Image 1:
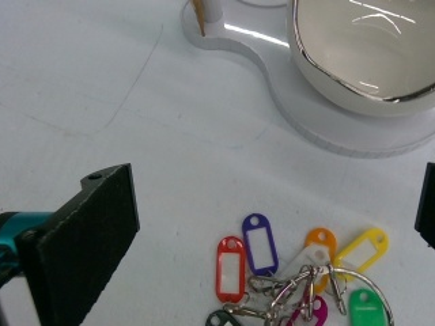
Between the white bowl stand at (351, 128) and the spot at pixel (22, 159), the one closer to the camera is the white bowl stand at (351, 128).
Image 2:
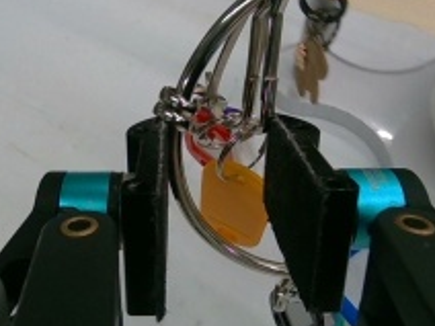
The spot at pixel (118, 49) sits 35.9 centimeters from the camera.
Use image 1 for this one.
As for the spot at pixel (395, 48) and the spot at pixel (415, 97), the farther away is the spot at pixel (395, 48).
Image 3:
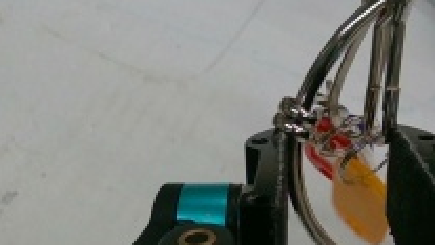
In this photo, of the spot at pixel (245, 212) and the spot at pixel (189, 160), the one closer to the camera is the spot at pixel (245, 212).
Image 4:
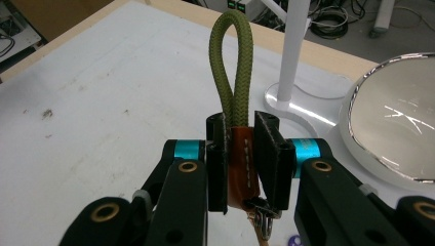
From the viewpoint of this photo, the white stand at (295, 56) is 26.2 centimeters away.
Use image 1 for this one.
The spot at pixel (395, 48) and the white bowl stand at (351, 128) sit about 7.6 centimeters from each other.
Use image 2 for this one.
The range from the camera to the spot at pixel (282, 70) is 33.5 centimeters.
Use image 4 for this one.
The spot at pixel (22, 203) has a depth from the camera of 31.2 centimeters.
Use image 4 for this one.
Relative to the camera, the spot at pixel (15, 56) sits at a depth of 170.2 centimeters.
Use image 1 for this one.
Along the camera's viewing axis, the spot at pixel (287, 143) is 24.3 centimeters out.
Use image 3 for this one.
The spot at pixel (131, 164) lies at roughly 26.1 centimeters from the camera.
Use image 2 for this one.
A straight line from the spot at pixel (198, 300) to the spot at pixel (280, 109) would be 14.7 centimeters long.
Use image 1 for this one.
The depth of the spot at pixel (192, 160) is 25.1 centimeters.
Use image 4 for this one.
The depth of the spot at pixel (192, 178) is 6.5 centimeters.
